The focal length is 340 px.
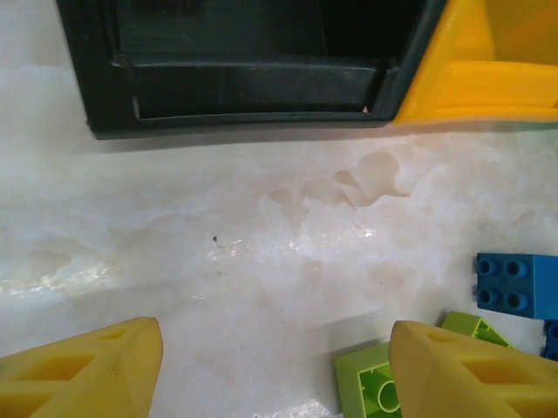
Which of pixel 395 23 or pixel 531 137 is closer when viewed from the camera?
pixel 395 23

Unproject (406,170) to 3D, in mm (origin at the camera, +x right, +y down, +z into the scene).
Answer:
(73, -23, 187)

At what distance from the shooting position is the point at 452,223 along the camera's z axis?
0.637ft

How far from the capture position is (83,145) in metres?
0.137

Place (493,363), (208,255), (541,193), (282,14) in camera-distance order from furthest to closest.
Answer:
(541,193)
(282,14)
(208,255)
(493,363)

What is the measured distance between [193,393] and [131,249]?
65 mm

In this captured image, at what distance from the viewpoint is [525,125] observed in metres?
0.222

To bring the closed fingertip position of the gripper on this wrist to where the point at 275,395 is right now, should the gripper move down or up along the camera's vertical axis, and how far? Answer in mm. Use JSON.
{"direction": "down", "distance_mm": 47}

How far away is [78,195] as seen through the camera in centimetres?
13.4

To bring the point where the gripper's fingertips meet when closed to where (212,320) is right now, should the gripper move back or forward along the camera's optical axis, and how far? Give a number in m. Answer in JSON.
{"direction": "forward", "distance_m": 0.052}

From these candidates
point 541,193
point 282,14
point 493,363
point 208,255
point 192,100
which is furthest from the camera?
point 541,193

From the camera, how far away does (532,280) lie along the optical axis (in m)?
0.167

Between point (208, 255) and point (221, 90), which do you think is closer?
point (221, 90)

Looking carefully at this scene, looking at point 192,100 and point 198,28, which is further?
point 198,28

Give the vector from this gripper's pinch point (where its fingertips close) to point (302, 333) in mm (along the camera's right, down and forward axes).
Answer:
(13, 22, 65)

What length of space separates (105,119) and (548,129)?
0.270 m

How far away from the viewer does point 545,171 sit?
0.224m

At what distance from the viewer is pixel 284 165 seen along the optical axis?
0.164 m

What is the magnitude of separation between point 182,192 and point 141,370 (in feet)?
0.267

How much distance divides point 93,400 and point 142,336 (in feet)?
0.068

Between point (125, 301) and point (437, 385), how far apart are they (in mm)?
114

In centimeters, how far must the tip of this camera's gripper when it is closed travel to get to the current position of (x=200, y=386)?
6.9

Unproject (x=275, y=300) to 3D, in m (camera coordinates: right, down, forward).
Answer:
(0.001, 0.040, 0.156)

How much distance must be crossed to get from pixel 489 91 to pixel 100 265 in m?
0.185

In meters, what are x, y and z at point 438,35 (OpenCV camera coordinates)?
(0.060, -0.064, 0.124)

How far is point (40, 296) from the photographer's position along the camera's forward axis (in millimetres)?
127

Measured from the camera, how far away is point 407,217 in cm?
18.4
